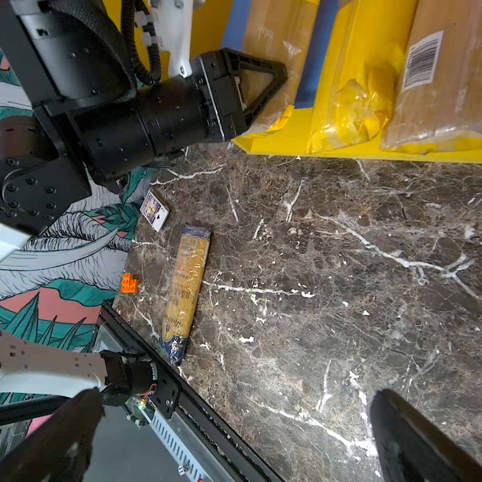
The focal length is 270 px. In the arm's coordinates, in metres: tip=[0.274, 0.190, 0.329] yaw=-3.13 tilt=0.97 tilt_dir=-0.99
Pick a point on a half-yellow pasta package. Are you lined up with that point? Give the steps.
Half-yellow pasta package: pixel (372, 24)
Spot straight below the gripper: (396, 357)
Error right in the picture ~ 0.053 m, after correcting for the viewing angle (in raw pixels, the point is left of the landing spot)
Error up in the picture ~ 0.261 m
Picture right, in the arm's axes = (cos(yaw), sin(yaw)) = (cos(-3.13), sin(-3.13)) = (-1.000, -0.012)
Picture up, in the arm's axes = (-sin(yaw), cos(yaw)) = (0.012, -1.000)
Move = error right * picture right + error up * picture up = 0.053 * (-1.000, -0.012) + 0.261 * (0.012, -1.000) = (-0.050, -0.262) m
Goal = tip + move = (0.274, 0.190) + (-0.050, -0.262) = (0.224, -0.072) m
Length of the move = sqrt((-0.050)**2 + (-0.262)**2) = 0.267 m
Lined up (within 0.02 m)? 0.267 >= 0.02, so no
